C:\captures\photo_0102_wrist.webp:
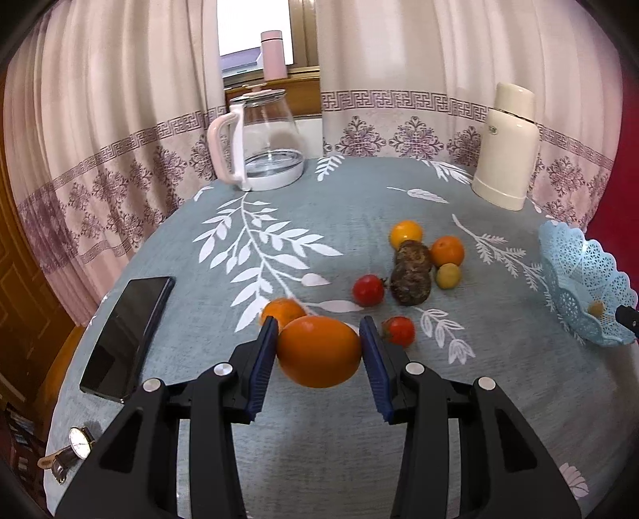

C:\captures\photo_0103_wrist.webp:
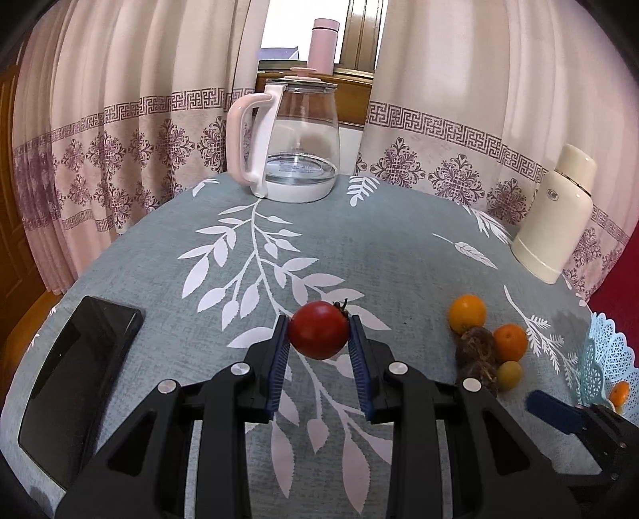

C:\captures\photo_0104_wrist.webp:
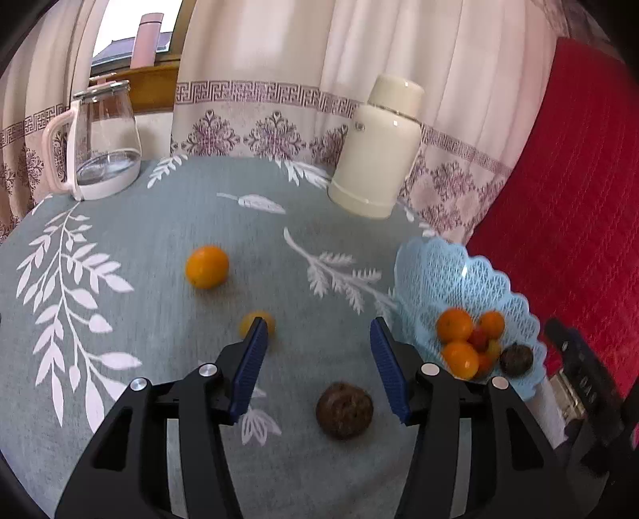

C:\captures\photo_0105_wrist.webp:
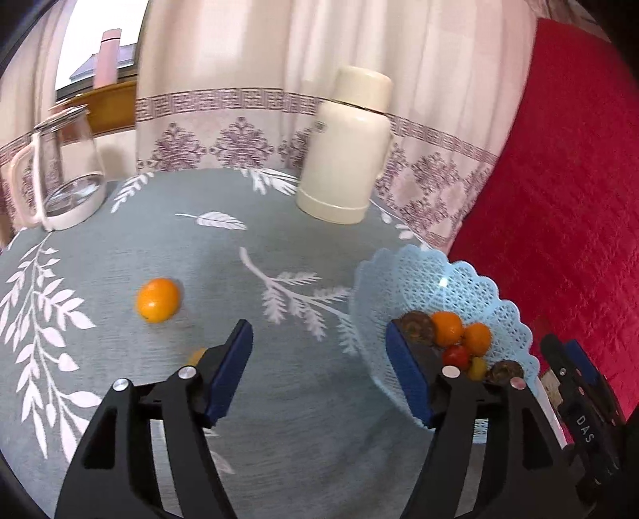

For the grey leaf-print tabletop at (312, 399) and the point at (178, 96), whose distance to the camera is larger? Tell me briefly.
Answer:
The point at (178, 96) is more distant.
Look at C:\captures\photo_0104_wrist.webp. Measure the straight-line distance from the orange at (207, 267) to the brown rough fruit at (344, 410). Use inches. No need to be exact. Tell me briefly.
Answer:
Around 6 in, point to point.
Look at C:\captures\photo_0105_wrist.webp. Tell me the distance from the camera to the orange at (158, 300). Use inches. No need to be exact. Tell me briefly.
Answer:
About 7 in from the camera.
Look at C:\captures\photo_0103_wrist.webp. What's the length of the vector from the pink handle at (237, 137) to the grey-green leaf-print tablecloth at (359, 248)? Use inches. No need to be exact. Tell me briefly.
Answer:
It's about 8 in.
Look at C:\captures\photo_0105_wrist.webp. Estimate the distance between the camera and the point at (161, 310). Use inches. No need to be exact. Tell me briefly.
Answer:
Roughly 7 in.
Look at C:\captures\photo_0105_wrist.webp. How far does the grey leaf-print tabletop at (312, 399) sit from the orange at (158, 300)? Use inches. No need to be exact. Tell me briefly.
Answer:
Around 6 in.
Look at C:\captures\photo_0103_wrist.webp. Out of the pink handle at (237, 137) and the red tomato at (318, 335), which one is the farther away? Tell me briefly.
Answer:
That would be the pink handle.
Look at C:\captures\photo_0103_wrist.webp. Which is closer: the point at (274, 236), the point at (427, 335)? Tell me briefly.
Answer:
That would be the point at (427, 335).
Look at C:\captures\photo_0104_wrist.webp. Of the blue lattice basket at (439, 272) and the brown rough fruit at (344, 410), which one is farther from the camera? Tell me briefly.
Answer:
The blue lattice basket, it's more distant.
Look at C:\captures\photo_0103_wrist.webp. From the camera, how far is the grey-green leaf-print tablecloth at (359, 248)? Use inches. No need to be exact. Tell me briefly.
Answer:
Estimated at 11 in.
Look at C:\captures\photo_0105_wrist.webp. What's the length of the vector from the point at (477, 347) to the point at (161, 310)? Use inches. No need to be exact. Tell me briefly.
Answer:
About 12 in apart.
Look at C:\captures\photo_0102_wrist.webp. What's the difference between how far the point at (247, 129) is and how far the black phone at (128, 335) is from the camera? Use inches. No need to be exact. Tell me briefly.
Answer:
Estimated 8 in.
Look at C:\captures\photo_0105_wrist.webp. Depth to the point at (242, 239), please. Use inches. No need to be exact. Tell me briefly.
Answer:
Approximately 12 in.
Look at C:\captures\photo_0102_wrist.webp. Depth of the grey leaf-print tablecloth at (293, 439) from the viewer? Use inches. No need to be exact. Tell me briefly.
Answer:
Close to 5 in.
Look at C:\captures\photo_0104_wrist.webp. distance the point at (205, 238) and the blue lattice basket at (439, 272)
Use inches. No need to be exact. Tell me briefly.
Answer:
Looks like 11 in.
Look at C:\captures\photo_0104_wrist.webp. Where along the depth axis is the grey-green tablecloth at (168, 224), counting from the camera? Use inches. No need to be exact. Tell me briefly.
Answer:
That's 10 in.
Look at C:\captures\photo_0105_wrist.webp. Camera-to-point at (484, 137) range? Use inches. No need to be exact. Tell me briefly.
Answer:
It's roughly 27 in from the lens.
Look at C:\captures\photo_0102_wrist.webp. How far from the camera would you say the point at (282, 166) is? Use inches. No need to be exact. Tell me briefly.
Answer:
Around 18 in.
